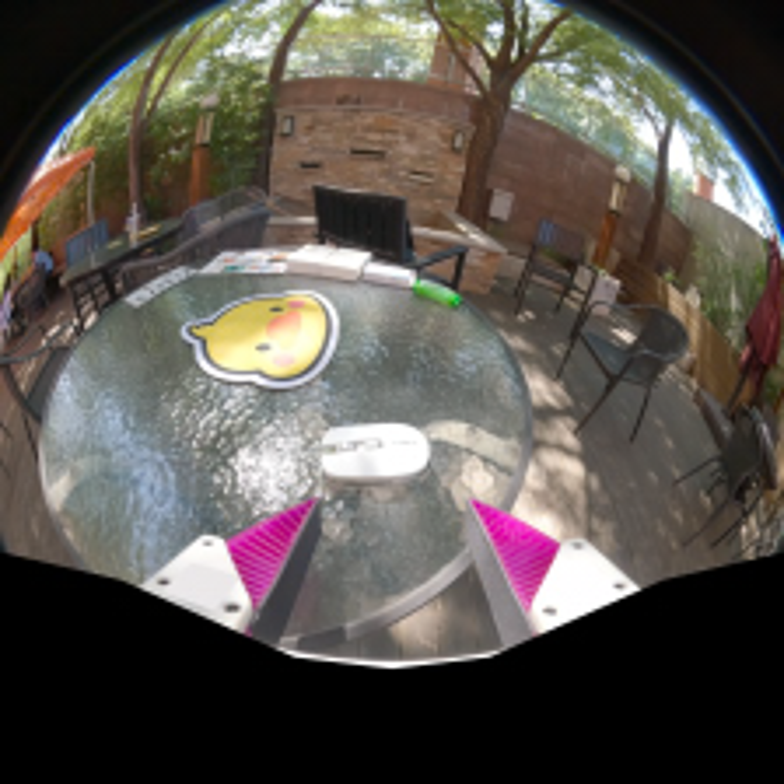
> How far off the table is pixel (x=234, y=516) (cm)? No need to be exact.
Approximately 0 cm
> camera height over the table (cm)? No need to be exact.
Approximately 23 cm
